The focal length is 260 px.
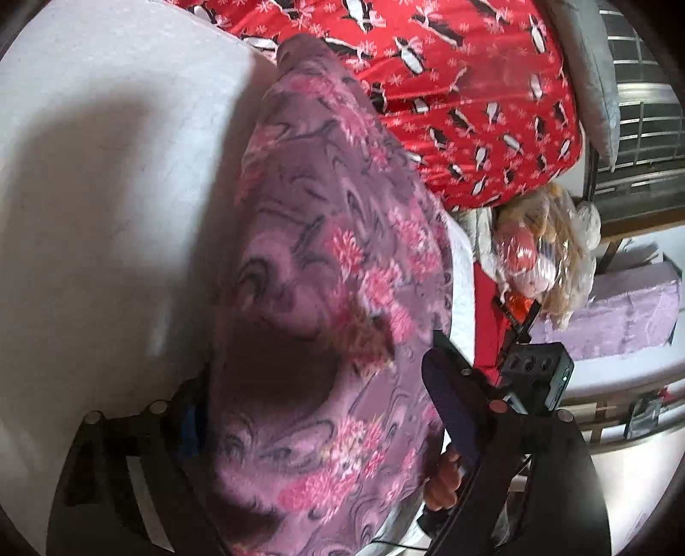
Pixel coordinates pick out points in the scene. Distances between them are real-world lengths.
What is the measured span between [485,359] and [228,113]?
642 millimetres

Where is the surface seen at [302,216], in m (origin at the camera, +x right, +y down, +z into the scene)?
(-0.010, -0.022, 0.086)

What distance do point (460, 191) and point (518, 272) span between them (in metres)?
0.422

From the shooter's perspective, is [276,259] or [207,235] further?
[207,235]

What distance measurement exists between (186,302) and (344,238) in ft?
0.230

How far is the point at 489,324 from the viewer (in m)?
0.553

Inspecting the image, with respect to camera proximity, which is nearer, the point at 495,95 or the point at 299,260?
the point at 299,260

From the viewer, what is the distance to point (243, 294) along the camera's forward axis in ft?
0.248

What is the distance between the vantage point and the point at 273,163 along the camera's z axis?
87 mm

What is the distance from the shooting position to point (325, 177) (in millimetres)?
92

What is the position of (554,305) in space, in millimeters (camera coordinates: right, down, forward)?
(763, 84, 663)

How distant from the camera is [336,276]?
9.1 centimetres

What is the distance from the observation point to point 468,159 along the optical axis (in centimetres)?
33.5

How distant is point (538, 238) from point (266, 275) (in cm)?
81.0

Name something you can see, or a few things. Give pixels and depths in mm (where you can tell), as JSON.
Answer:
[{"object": "purple floral cloth", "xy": [334, 264], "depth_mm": 91}, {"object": "window grille", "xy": [642, 107]}, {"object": "red penguin-print blanket", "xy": [462, 86], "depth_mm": 216}]

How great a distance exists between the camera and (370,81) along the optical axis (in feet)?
0.776

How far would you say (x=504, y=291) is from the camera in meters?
0.677
